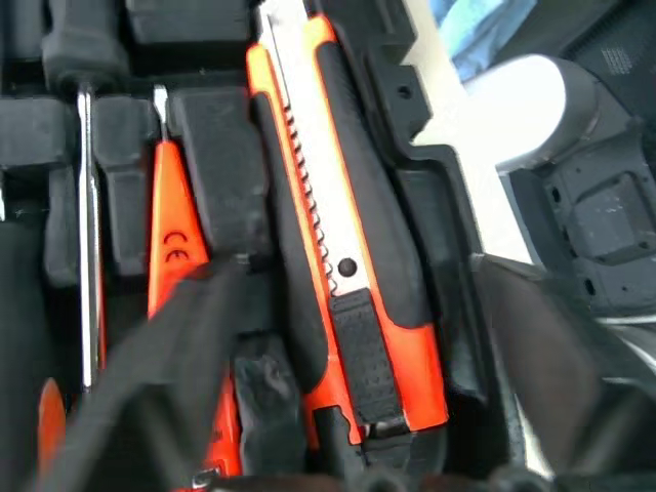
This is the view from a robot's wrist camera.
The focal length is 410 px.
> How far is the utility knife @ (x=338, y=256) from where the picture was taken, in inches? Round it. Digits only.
4
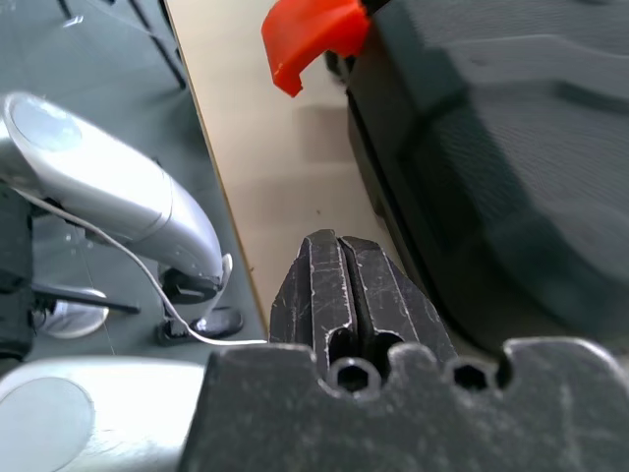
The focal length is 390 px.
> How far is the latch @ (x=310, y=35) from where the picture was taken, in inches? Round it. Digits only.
5
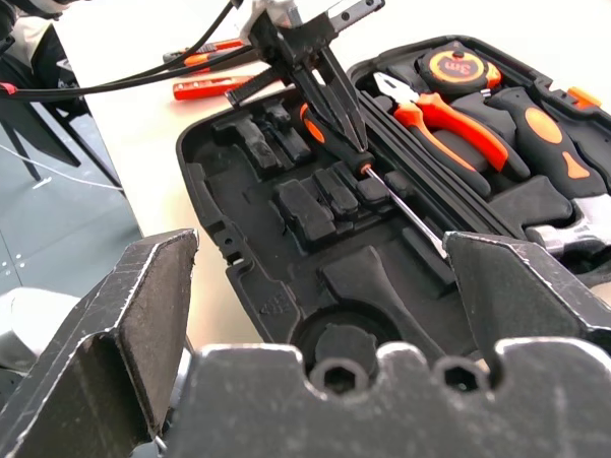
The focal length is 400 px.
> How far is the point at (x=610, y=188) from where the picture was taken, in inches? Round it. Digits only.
10
